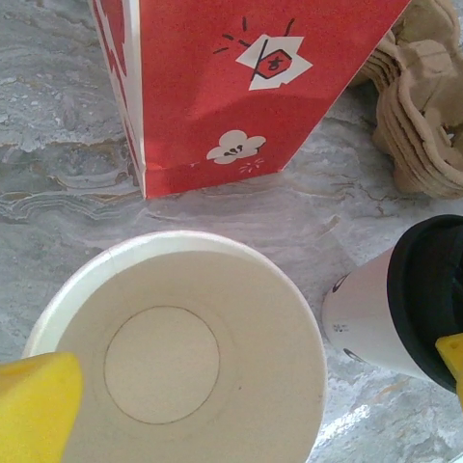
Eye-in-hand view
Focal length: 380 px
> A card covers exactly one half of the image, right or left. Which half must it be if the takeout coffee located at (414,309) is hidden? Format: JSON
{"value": "right"}
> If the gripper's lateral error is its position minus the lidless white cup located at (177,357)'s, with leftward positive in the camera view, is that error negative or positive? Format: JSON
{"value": "negative"}
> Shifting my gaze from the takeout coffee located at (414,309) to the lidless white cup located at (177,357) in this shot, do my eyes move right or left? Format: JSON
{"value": "left"}
